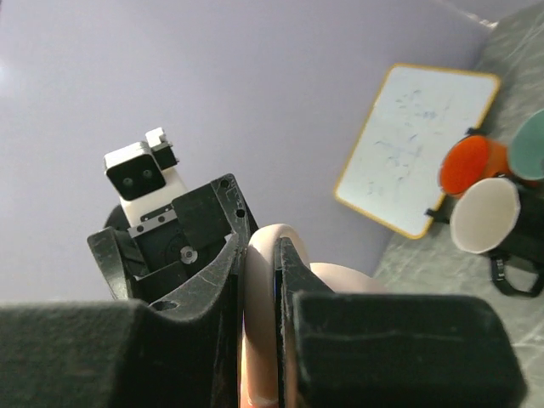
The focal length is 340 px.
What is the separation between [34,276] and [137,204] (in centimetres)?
60.0

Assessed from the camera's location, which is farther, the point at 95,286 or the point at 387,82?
the point at 95,286

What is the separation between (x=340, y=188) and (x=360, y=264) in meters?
0.192

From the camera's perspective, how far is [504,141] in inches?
19.92

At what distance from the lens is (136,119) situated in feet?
2.168

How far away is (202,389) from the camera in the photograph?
0.111 ft

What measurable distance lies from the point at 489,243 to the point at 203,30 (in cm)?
59.5

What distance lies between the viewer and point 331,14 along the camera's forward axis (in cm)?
64.6

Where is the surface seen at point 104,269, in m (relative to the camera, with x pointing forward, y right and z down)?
(0.264, -0.138, 0.054)

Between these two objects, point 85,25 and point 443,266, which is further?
point 85,25

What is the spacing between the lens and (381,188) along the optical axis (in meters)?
0.642

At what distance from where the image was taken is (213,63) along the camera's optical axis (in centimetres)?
65.0

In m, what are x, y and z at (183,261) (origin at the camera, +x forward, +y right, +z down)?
(0.287, -0.082, 0.051)

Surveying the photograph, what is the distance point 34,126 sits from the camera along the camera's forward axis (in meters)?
0.649

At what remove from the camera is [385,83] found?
0.670 metres

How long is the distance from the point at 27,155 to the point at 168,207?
548mm

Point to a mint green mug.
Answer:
(531, 144)

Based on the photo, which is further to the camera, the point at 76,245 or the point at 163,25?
the point at 76,245

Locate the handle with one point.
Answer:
(259,340)
